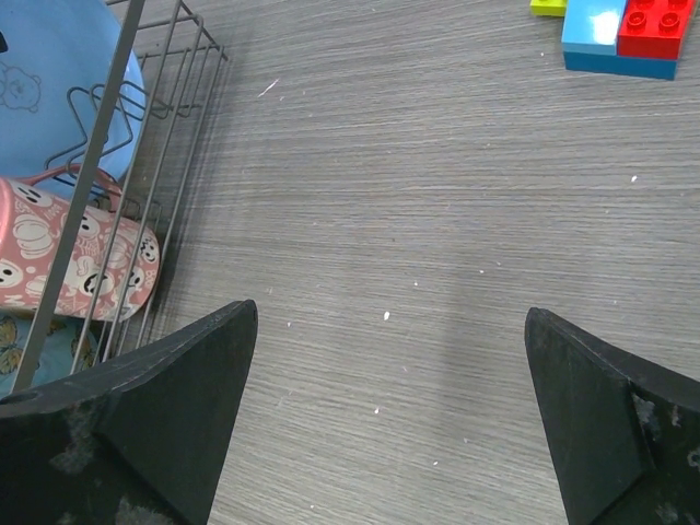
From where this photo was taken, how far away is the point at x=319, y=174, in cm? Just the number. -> 38
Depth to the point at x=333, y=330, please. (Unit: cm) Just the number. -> 34
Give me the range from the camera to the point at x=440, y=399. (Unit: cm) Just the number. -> 29
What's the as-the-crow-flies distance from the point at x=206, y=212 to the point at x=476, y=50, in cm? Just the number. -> 26
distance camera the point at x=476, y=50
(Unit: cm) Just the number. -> 33
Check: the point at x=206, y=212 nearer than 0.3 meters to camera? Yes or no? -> No.
